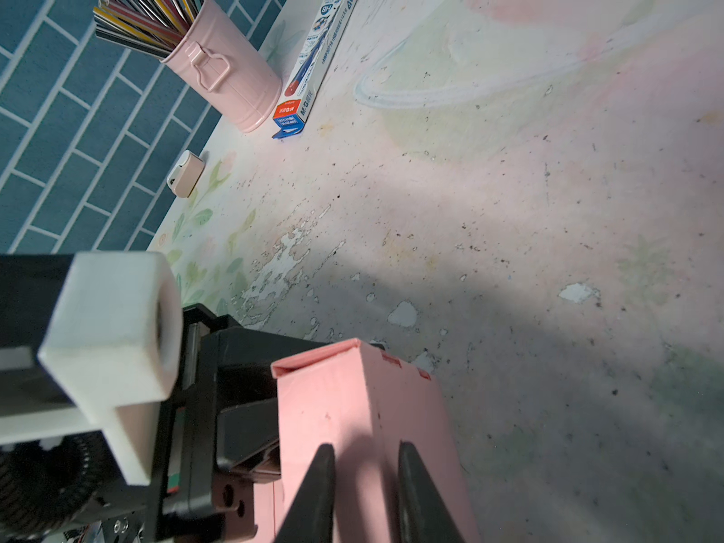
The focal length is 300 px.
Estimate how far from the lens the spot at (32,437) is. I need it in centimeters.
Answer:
7.9 centimeters.
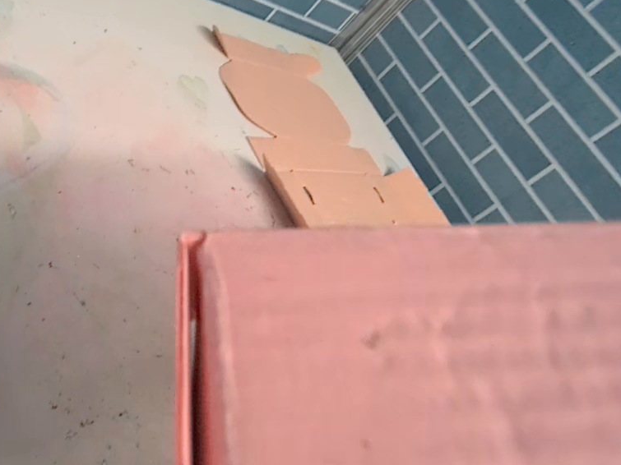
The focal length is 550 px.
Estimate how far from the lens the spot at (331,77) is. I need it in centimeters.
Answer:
78.2 centimeters.
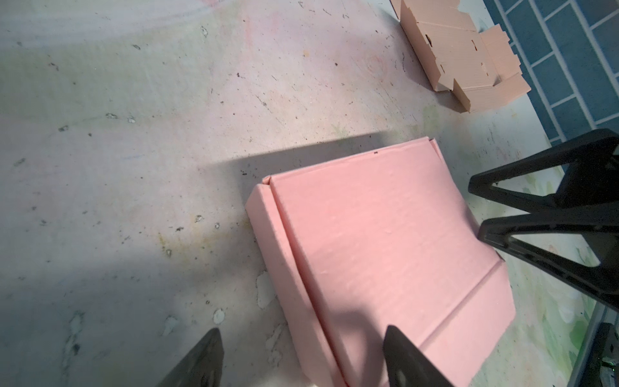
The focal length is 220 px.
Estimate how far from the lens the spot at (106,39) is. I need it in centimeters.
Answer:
13.1 centimeters.
